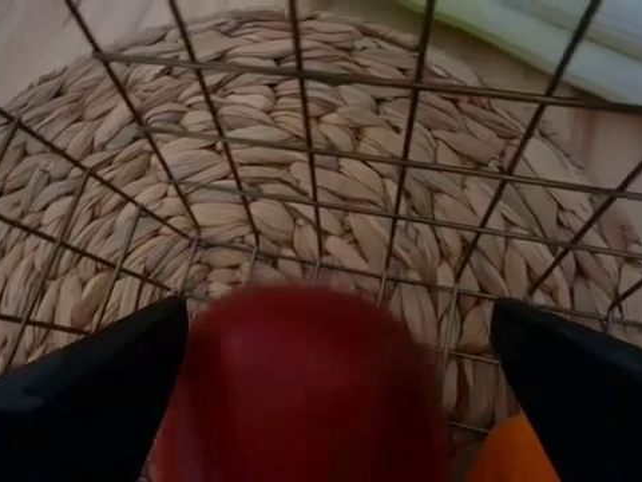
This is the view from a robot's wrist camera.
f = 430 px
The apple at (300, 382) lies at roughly 0.095 m from the camera.
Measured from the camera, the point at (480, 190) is 0.194 m away.
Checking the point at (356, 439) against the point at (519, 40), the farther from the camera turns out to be the point at (519, 40).
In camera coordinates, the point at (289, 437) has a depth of 0.095 m.
